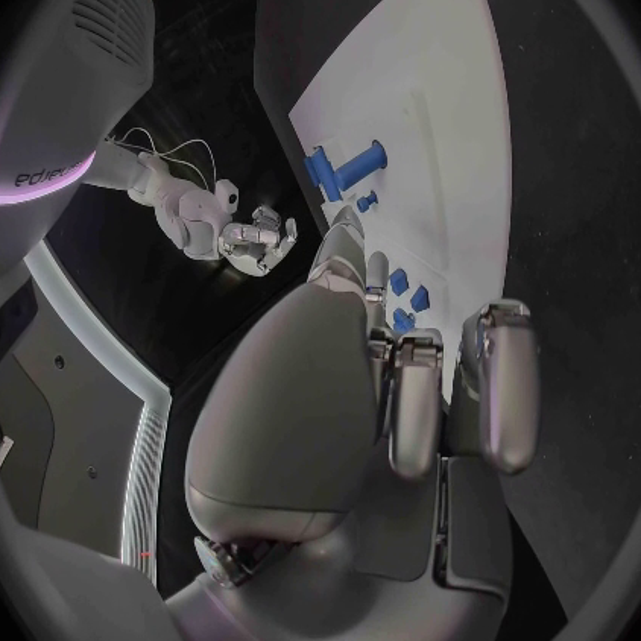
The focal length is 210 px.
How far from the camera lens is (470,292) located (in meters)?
0.135

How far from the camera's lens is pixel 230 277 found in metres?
1.155

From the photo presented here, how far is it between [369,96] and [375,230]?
0.129m

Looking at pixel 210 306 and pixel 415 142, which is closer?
pixel 415 142

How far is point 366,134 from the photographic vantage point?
0.142 metres

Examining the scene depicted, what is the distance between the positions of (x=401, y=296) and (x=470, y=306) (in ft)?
0.403

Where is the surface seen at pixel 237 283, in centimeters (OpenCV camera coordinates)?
(-50.7, -17.9, 119.5)

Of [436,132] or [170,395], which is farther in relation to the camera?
[170,395]

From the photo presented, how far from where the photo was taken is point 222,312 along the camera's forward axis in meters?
1.262

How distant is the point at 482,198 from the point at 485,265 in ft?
0.126

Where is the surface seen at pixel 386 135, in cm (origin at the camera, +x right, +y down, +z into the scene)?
(4.8, -10.8, 12.2)

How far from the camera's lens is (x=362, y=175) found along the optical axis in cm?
14.0

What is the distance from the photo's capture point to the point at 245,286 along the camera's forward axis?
1229mm

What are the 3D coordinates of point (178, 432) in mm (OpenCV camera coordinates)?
(-976, 617, 1154)

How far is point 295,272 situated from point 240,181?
56.9 cm

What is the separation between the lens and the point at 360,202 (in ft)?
0.606

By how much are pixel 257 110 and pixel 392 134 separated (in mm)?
925

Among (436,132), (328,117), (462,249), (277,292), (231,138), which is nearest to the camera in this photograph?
(436,132)

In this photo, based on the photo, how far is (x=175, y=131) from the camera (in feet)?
2.091

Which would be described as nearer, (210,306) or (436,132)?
(436,132)

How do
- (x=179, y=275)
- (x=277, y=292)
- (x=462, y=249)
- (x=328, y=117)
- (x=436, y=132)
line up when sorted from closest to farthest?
(x=436, y=132)
(x=462, y=249)
(x=328, y=117)
(x=179, y=275)
(x=277, y=292)

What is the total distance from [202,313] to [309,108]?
1254 mm

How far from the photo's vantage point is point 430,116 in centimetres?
8.6
